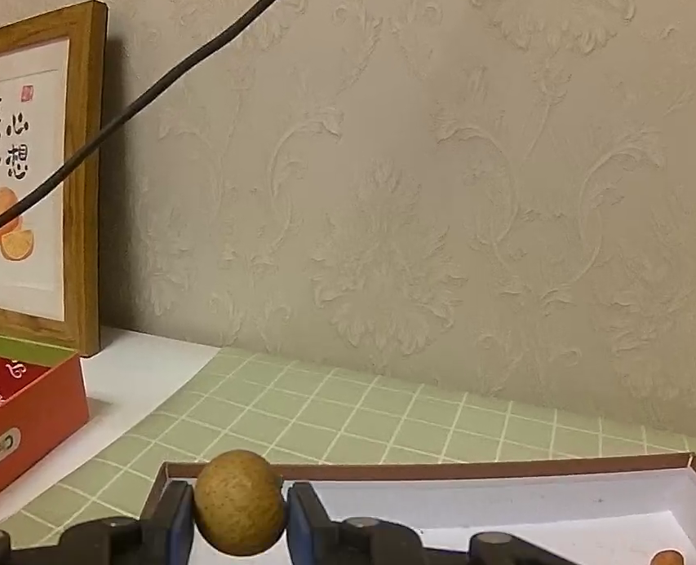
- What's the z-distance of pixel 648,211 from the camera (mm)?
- Its depth is about 429 mm.
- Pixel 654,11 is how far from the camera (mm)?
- It's about 385 mm away.
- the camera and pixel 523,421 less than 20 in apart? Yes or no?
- yes
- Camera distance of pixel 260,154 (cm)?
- It's 52.7 cm away.
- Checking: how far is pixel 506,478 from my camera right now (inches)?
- 12.8 in, roughly.
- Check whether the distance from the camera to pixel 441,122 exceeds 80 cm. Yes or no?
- no
